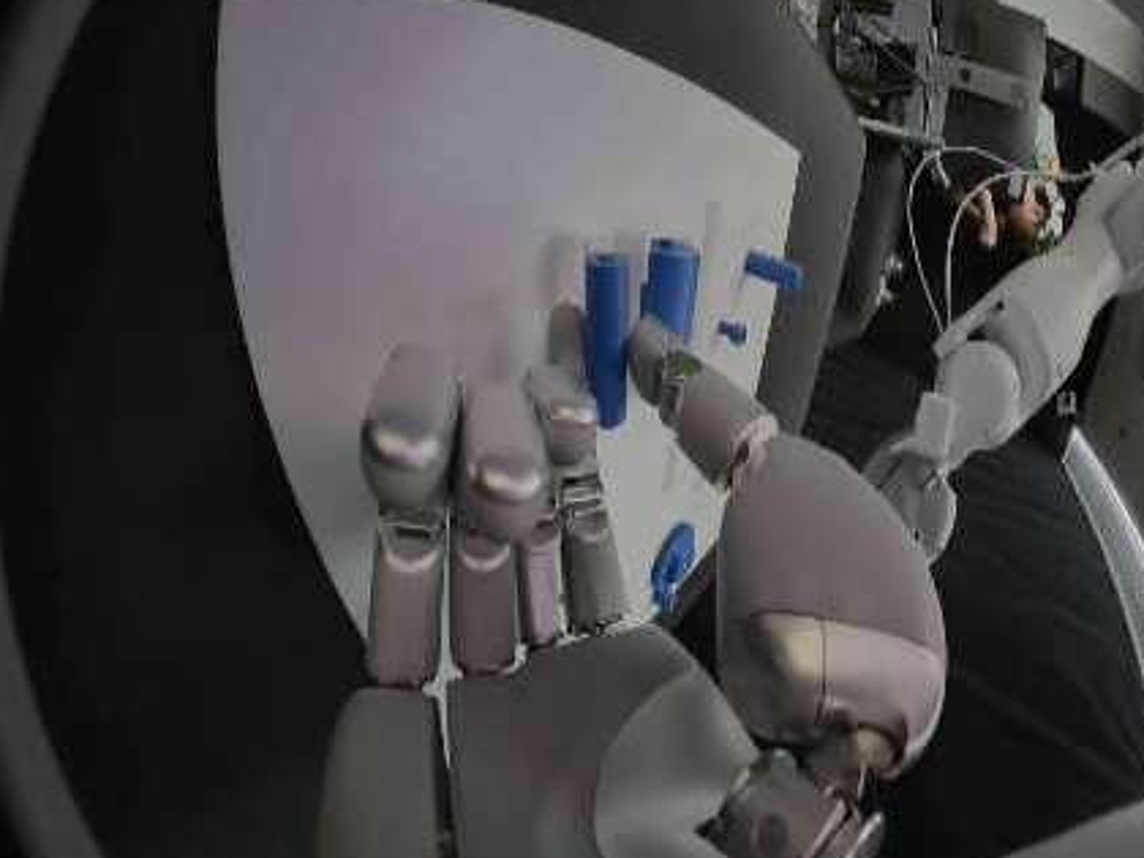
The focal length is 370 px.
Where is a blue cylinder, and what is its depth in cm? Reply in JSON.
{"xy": [674, 268], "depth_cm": 15.6}
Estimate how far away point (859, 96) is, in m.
0.914
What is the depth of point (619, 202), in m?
0.155
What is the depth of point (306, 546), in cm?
9.7
